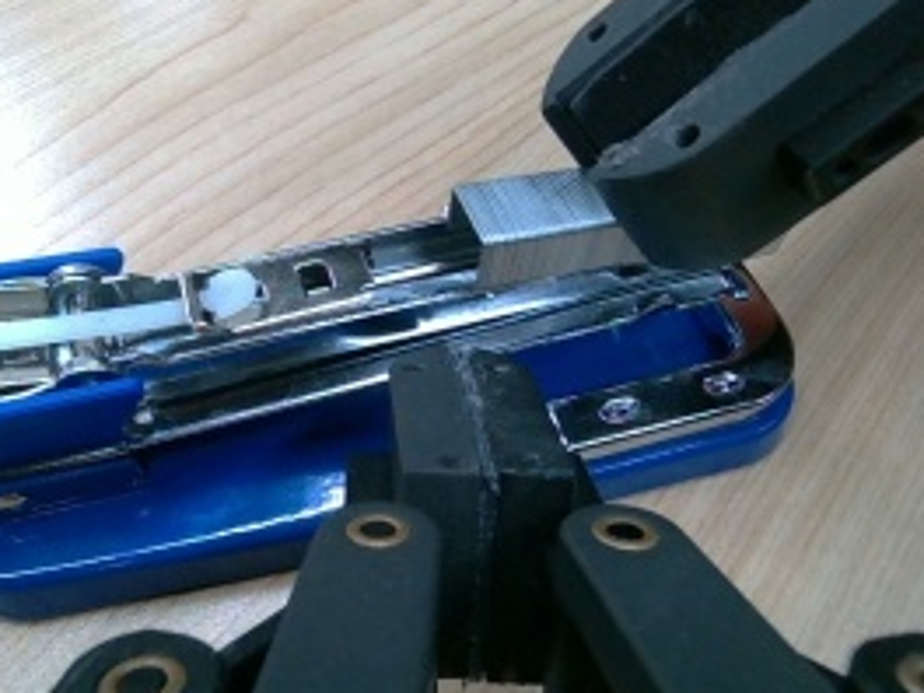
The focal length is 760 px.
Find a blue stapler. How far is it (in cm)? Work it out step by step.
Location: (173, 460)
Opposite edges: (185, 273), (235, 576)
Apparent size = sqrt((235 - 185)**2 + (576 - 273)**2) = 307 px
Physical size ~ 4.3 cm
Distance from the camera = focal length * physical size / apparent size = 760 * 4.3 / 307 = 10.6 cm
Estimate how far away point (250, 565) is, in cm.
10.9
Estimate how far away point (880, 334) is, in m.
0.146
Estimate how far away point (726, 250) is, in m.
0.094
